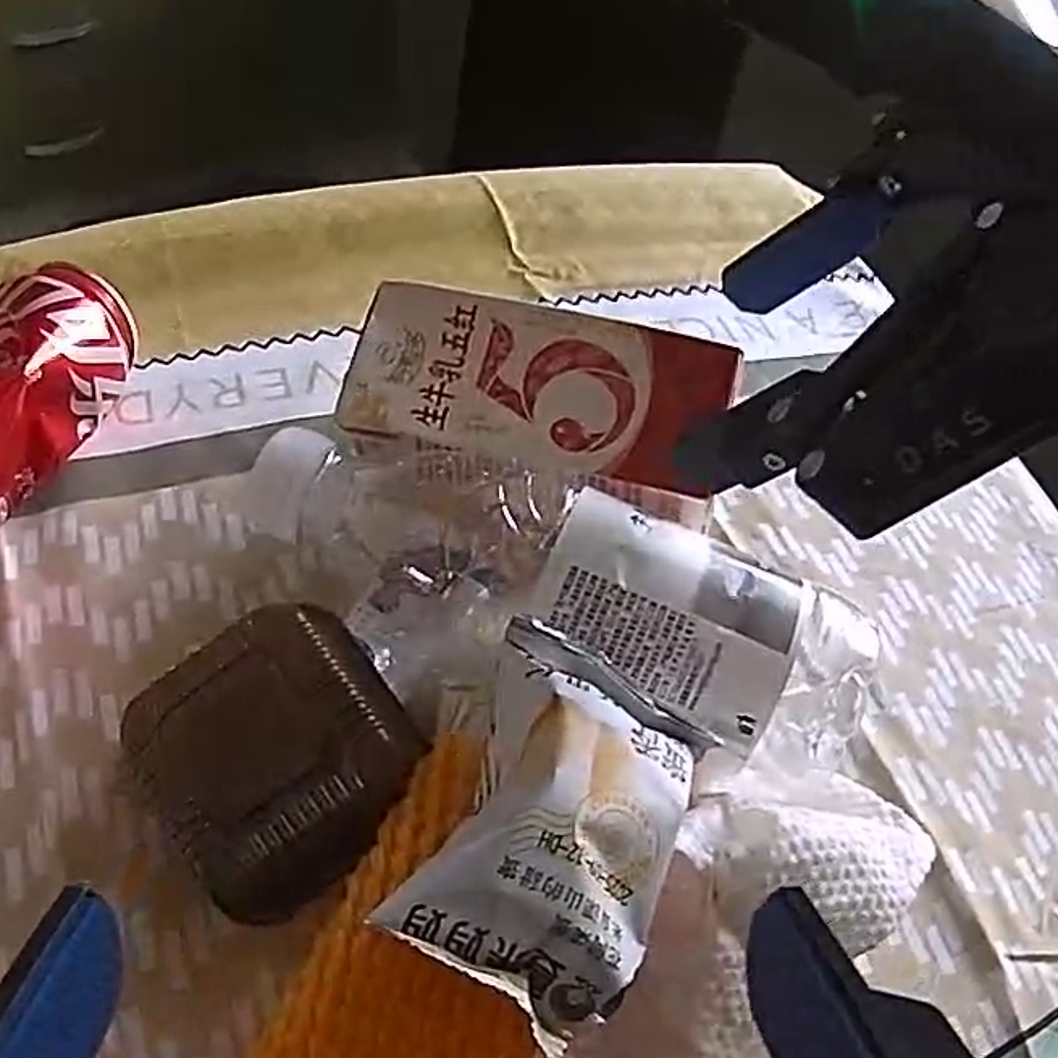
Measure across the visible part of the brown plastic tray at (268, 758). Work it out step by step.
True size ~ 6.4 cm
Opposite edges: (167, 839), (386, 682)
Size in the image = sqrt((386 - 167)**2 + (839 - 682)**2) = 269 px
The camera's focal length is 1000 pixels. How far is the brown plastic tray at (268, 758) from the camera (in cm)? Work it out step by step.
Distance from the camera = focal length * true size / size in the image = 1000 * 6.4 / 269 = 23.8 cm
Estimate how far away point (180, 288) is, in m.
0.382
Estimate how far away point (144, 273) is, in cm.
37.8
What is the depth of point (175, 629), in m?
0.295
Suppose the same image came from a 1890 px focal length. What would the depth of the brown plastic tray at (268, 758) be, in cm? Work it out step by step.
Distance from the camera = focal length * true size / size in the image = 1890 * 6.4 / 269 = 45.0 cm
